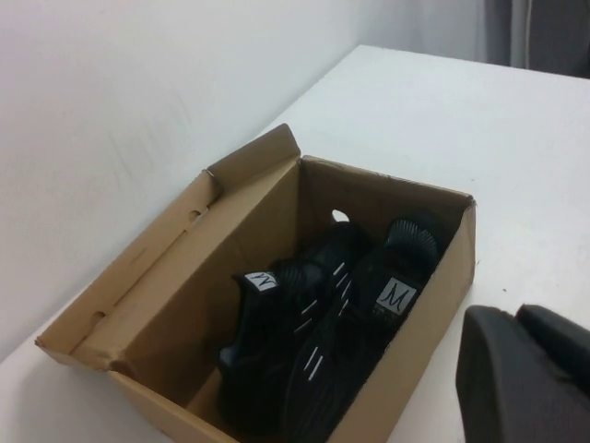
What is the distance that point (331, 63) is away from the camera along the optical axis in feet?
3.395

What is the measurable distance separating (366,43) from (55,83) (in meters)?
0.638

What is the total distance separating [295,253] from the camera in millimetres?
691

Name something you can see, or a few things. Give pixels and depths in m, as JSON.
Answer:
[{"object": "box", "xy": [184, 267], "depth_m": 0.604}, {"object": "shoes", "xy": [322, 359], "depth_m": 0.515}, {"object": "pale wall", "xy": [137, 92], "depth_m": 0.744}]

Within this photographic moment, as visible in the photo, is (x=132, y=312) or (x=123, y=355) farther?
(x=132, y=312)

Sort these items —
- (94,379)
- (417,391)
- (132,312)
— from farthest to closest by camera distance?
(94,379), (132,312), (417,391)

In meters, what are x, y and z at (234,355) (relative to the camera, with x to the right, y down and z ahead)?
(-0.053, 0.112, 0.515)

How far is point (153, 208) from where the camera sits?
831mm

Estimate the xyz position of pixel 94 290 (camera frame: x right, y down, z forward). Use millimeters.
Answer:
(-250, 71, 714)

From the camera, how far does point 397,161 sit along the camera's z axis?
2.651ft

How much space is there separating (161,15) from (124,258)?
0.321 metres

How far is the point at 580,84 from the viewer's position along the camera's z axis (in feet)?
2.727

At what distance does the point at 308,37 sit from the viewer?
96.3 centimetres

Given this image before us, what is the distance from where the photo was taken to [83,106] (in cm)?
69.2

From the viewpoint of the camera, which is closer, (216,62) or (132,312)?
(132,312)

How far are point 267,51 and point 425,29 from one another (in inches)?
19.71

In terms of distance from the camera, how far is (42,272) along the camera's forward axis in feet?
2.391

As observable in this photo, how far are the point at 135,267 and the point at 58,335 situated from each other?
126 millimetres
